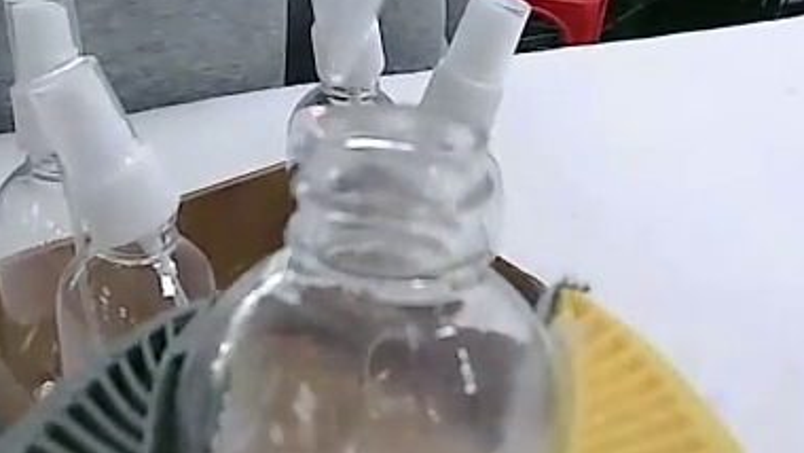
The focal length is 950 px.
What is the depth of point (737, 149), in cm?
53.6
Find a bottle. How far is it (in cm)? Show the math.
Position in the image: (369, 418)
Opposite edges: (183, 365), (562, 372)
Apparent span = sqrt((562 - 183)^2 + (372 - 365)^2) = 379 px
Real span ≈ 4.1 cm
Depth = focal length * real span / apparent span = 950 * 4.1 / 379 = 10.3 cm
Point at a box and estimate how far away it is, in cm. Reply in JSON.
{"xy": [233, 221], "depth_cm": 36.8}
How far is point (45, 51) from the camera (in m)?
0.256
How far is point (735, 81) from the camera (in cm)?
62.1
